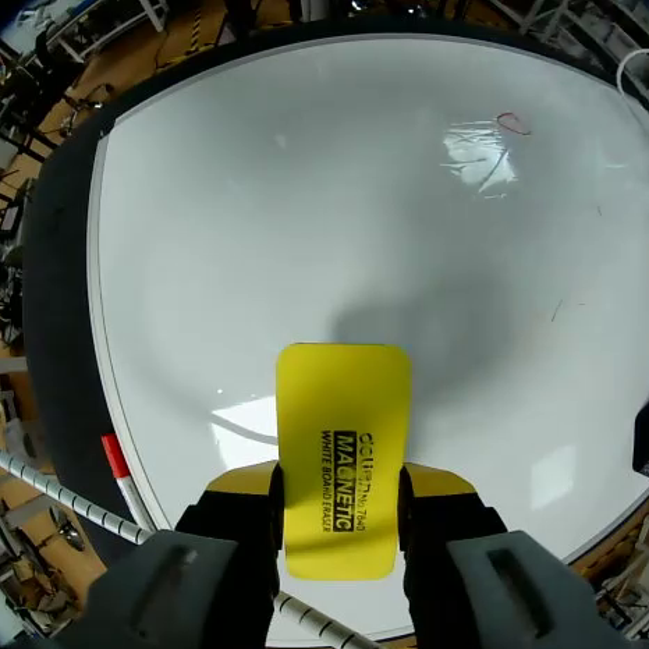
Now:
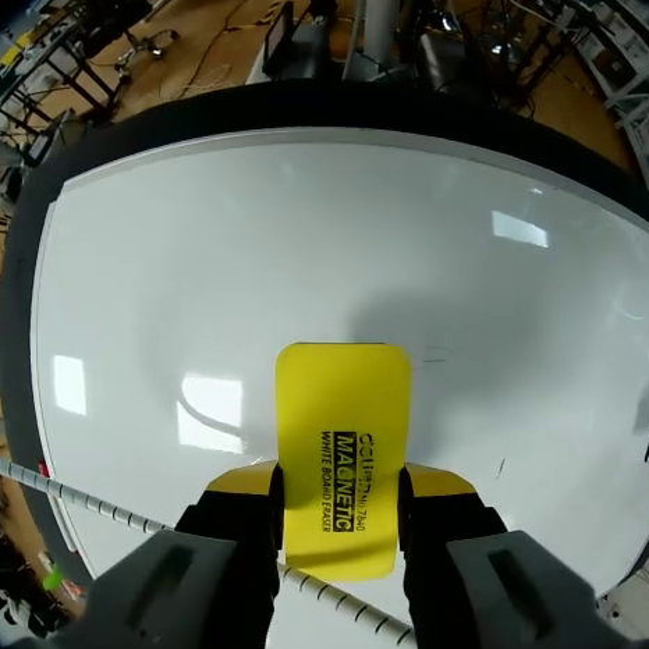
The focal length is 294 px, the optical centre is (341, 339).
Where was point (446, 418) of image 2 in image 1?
[548, 170]
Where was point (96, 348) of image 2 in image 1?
[211, 196]
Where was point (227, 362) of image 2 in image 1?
[385, 149]
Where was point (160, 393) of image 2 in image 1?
[319, 194]
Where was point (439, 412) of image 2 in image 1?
[542, 166]
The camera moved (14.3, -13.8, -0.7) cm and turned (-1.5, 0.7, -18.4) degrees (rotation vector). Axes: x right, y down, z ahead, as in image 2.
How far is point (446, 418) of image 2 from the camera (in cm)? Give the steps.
Match in image 1: (548, 170)
Lens distortion: too large to triangulate
Depth by eye: about 17.9 cm
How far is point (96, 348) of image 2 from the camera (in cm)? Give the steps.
Match in image 1: (211, 196)
Lens distortion: too large to triangulate
Depth by eye: about 17.9 cm
